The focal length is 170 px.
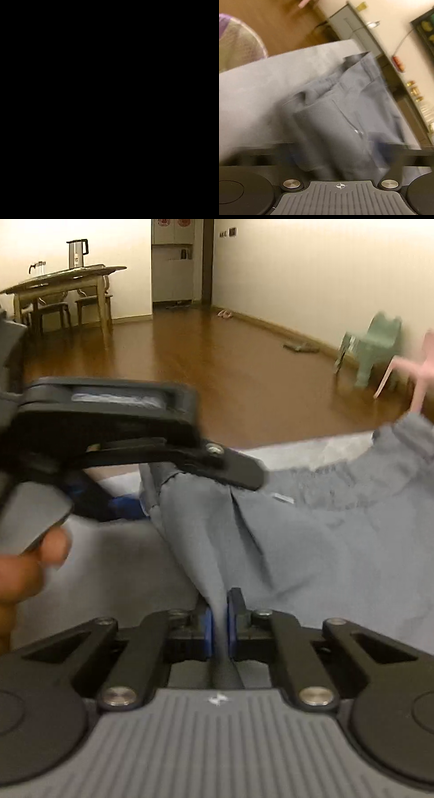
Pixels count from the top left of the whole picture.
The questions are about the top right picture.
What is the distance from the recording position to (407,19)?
1.553m

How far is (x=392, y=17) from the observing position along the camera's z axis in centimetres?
161.8

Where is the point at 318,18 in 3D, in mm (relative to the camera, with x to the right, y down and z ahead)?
(-126, -1115, 1860)

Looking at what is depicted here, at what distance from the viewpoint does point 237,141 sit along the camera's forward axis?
0.129 meters

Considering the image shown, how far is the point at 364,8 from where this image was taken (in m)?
1.706

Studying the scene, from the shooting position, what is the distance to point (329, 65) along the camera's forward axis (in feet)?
1.107

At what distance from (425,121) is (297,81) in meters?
1.859

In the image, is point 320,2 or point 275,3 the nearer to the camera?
point 275,3

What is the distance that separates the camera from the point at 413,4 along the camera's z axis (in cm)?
144.4

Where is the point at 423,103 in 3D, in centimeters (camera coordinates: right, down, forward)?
(123.8, -4.3, 184.9)

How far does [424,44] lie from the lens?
151.9 centimetres

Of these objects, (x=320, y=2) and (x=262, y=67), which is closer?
(x=262, y=67)

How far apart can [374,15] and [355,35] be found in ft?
1.562

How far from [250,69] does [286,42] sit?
41.50 inches

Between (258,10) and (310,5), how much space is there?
109.8 cm

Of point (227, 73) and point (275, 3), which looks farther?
point (275, 3)

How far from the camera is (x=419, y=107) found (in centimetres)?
166.8
